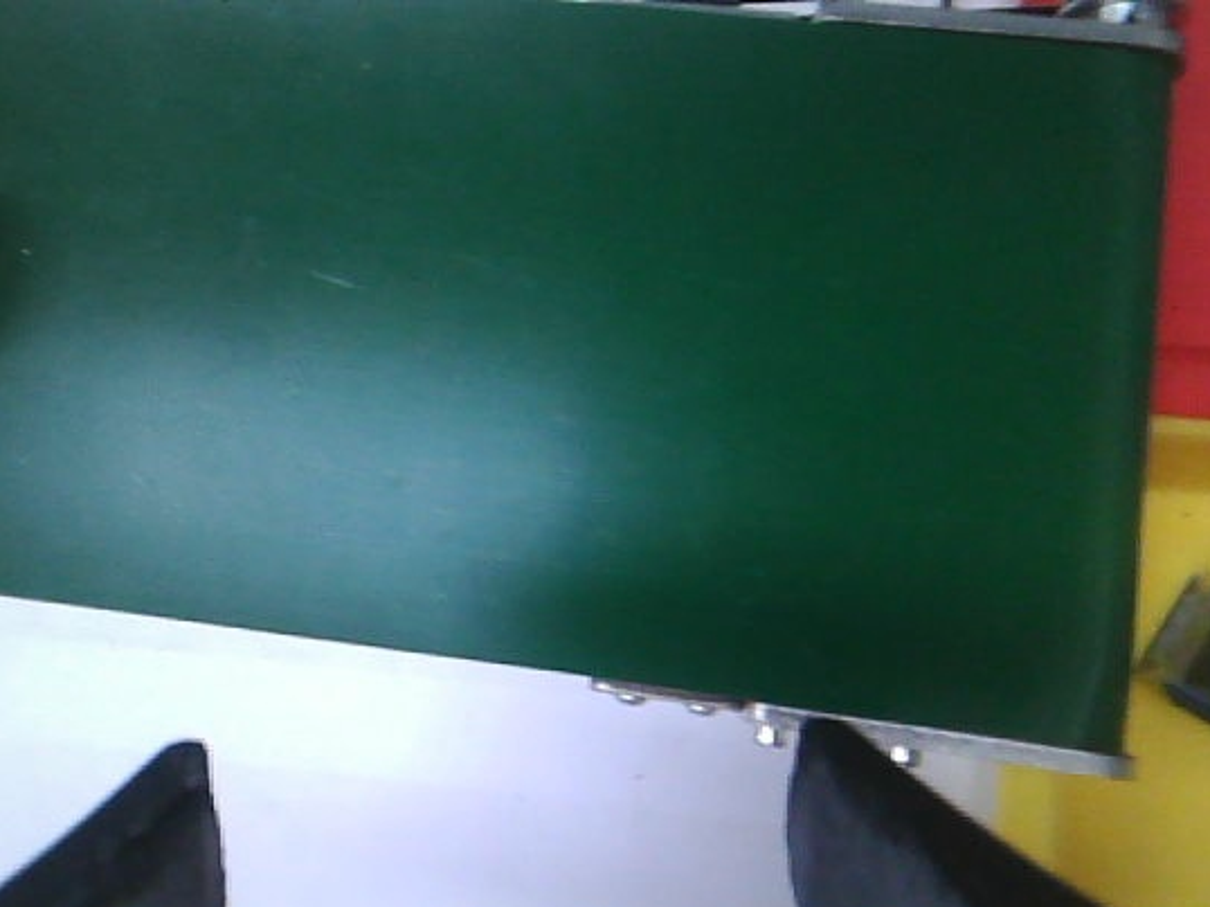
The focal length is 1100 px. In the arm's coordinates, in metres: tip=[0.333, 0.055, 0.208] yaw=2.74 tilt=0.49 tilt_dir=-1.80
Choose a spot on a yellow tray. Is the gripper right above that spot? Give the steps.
Yellow tray: at (1132, 833)
Going straight down, the gripper lands at: (582, 715)
Offset right in the picture ≈ 0.143 m
Offset up in the picture ≈ -0.033 m
Picture right, in the arm's axes = (cos(yaw), sin(yaw)) = (cos(2.74), sin(2.74)) = (-0.920, 0.391)
Picture up, in the arm's axes = (-sin(yaw), cos(yaw)) = (-0.391, -0.920)
Move = offset right · picture right + offset up · picture up = 0.143 · (-0.920, 0.391) + (-0.033) · (-0.391, -0.920) = (-0.119, 0.086) m
Goal = tip + move = (0.333, 0.055) + (-0.119, 0.086) = (0.214, 0.141) m
Distance to move = √((-0.119)² + 0.086²) = 0.147 m
Lined up (within 0.02 m)? 0.147 ≥ 0.02, so no
